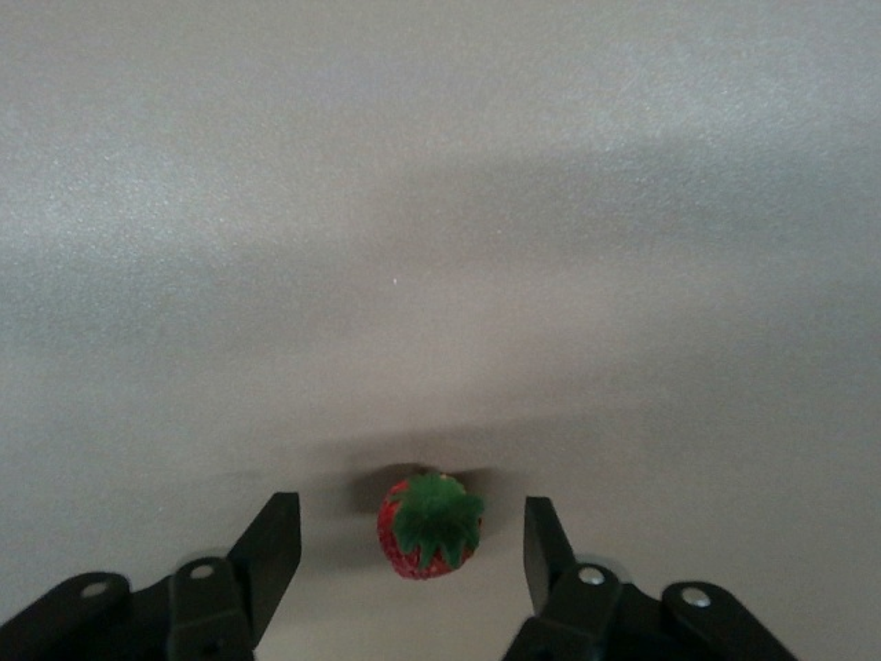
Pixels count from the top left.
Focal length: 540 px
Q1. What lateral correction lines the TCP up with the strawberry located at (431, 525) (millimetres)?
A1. From here, 7 millimetres to the right.

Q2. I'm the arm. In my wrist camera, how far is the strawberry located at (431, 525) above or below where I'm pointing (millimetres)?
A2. It's 9 millimetres up.

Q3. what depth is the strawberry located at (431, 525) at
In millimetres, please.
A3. Looks like 154 millimetres.

